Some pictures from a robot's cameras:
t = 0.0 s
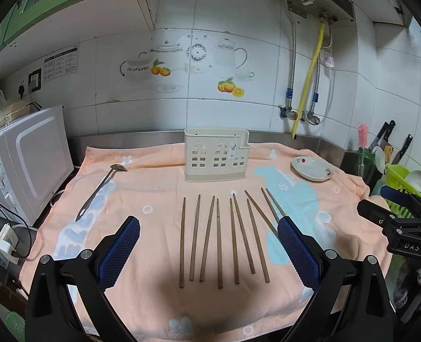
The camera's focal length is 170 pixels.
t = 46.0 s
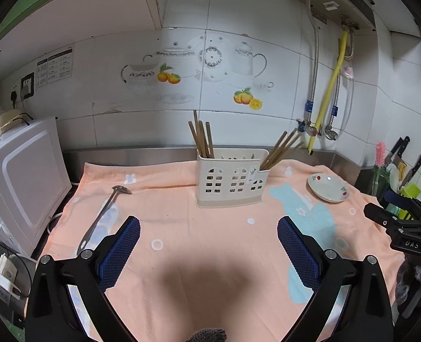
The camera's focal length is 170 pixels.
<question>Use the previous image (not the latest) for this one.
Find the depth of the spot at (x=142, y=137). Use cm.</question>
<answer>53.4</answer>
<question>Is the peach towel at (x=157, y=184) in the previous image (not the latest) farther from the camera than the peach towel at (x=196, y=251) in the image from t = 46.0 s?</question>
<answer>yes</answer>
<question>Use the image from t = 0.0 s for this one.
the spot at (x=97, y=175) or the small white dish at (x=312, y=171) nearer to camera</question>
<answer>spot at (x=97, y=175)</answer>
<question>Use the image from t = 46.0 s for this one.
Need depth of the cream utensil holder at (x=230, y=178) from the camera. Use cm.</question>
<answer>41.4</answer>
